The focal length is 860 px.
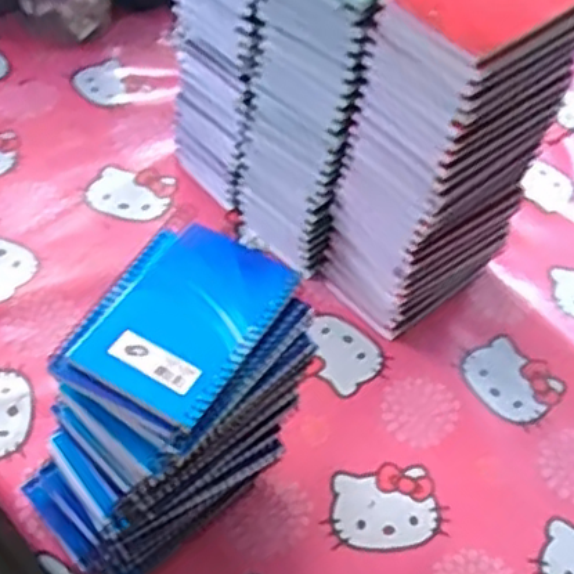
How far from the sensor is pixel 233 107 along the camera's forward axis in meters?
0.75

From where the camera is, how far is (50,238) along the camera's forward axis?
30.52 inches

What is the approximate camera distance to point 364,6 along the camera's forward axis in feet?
1.92

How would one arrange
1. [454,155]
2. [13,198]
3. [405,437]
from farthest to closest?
1. [13,198]
2. [405,437]
3. [454,155]

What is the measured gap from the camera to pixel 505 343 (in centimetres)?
75.7

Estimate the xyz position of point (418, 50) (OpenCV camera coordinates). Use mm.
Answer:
(84, -151, 571)

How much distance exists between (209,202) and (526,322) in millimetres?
322

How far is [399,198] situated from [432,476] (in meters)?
0.21

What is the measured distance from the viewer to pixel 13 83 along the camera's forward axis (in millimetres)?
887

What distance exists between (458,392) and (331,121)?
0.25 m

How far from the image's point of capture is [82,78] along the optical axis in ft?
2.98

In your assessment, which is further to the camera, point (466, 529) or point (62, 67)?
point (62, 67)

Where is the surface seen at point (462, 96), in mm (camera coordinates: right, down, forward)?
(108, -117, 548)

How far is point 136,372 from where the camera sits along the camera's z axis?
46.9 cm

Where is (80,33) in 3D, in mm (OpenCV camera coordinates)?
(-223, -271, 934)

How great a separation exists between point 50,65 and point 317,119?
38.0cm

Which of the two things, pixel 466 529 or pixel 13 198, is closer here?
pixel 466 529

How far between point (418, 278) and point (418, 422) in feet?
0.38

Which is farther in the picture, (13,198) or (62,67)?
(62,67)

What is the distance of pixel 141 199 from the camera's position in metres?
0.82

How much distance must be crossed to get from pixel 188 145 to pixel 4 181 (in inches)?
7.00

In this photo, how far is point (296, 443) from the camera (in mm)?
662

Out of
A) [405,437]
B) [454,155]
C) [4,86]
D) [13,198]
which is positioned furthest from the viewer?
[4,86]
